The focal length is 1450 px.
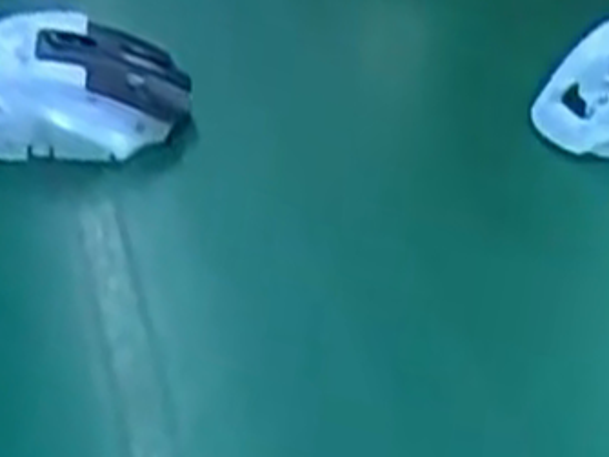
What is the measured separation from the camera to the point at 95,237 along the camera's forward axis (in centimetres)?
59.9

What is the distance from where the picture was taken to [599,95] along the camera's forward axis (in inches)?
24.11

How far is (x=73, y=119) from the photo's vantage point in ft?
1.929

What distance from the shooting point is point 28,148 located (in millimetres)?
594

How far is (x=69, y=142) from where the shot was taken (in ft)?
1.938

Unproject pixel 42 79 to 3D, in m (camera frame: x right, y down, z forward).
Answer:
(-0.105, -0.060, 0.598)

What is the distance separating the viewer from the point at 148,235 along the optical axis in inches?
23.56

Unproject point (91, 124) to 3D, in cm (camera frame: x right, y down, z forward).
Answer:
(-8.5, -4.1, 59.1)

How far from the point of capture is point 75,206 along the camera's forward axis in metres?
0.601

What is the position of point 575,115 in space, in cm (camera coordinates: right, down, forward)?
(11.6, -4.8, 61.6)

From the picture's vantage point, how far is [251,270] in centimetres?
58.3

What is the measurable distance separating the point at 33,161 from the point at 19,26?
5.6 centimetres

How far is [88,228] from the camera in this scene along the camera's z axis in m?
0.600
